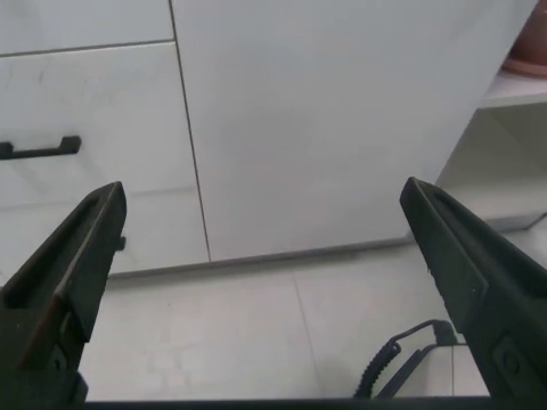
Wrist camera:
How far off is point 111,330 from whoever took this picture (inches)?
Depth: 26.8 inches.

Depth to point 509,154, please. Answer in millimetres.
About 900 millimetres.

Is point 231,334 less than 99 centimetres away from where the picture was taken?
yes

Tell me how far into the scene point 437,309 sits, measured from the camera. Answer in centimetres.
78.4 centimetres from the camera.

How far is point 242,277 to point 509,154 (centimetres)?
Looks like 67.7 centimetres.

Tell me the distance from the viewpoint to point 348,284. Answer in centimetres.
Roughly 79.5 centimetres.

